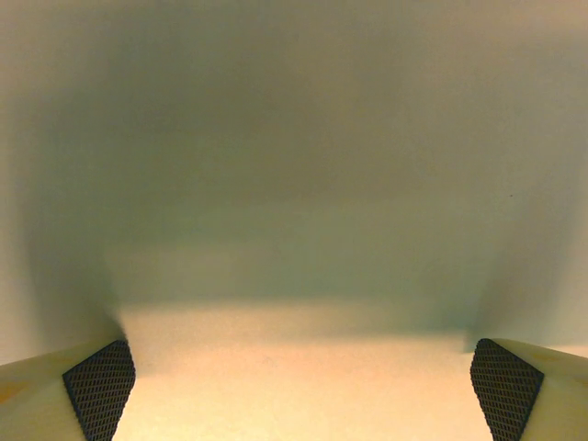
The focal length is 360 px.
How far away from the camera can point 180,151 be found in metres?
0.078

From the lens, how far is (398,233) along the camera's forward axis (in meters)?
0.087

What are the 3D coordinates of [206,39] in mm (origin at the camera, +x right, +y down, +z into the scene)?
(-18, -37, 72)

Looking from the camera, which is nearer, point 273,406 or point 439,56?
point 439,56

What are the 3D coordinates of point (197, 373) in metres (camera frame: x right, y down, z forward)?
(-0.026, 0.040, 0.096)

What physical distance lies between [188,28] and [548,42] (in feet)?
0.247

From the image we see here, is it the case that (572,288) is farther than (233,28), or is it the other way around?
(572,288)

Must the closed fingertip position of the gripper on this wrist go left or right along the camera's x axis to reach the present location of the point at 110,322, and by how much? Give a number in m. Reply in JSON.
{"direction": "left", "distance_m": 0.048}

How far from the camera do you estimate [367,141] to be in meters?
0.080

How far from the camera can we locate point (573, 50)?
0.076m

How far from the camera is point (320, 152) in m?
0.080

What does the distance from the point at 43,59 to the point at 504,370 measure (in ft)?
0.385

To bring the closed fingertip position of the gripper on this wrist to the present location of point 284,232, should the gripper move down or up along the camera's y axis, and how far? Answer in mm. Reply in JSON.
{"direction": "up", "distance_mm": 33}

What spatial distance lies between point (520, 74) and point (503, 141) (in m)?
0.014

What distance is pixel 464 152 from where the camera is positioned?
0.269ft

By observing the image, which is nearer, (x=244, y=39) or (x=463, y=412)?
(x=244, y=39)

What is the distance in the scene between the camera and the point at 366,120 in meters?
0.079

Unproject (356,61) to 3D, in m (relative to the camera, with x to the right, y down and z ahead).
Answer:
(0.013, -0.034, 0.075)

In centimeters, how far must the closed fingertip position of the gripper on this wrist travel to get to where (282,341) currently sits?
0.6

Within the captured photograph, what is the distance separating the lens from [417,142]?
3.18 inches

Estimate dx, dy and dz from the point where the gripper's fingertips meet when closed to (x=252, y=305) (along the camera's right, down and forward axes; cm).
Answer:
(-1.2, -1.4, -0.2)

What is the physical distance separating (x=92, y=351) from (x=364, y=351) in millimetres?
67

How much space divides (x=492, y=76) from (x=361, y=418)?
95mm

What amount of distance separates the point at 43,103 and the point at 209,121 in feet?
0.112

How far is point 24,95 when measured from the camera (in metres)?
0.073
